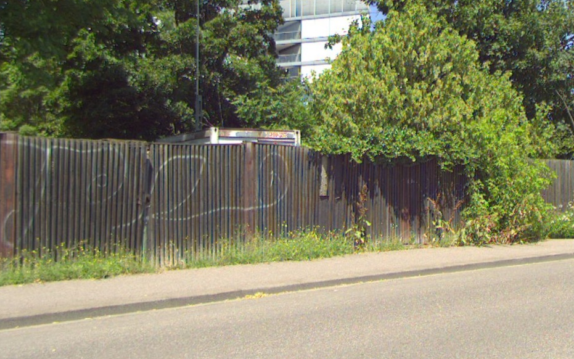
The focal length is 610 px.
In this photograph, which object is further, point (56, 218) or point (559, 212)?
point (559, 212)

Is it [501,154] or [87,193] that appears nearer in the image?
[87,193]

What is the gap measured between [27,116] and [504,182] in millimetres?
37205

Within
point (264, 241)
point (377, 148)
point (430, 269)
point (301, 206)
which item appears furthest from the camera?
point (377, 148)

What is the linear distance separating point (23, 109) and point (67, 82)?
17.4 m

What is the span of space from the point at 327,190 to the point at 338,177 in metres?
0.39

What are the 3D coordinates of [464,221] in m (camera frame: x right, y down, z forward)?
(3.99, 0.90, 13.42)

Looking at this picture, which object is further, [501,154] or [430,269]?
[501,154]

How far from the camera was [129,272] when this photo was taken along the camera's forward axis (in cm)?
921

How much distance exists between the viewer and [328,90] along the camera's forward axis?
682 inches

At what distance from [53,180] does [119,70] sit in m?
18.1

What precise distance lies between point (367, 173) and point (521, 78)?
13.6 meters

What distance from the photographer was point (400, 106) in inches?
648

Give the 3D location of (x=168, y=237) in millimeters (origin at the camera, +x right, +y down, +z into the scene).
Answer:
(-1964, 936, 10306)

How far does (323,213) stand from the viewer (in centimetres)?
1217

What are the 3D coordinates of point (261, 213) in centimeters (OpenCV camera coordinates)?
(-47, 59, 1133)

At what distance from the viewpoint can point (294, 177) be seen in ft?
38.5

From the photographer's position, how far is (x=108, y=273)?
923 centimetres

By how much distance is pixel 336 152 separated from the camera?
12.2 m

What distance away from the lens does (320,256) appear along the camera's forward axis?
1087cm

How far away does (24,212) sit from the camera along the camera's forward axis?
360 inches

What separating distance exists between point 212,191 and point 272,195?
48.7 inches

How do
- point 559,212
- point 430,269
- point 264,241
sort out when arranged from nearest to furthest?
point 430,269, point 264,241, point 559,212
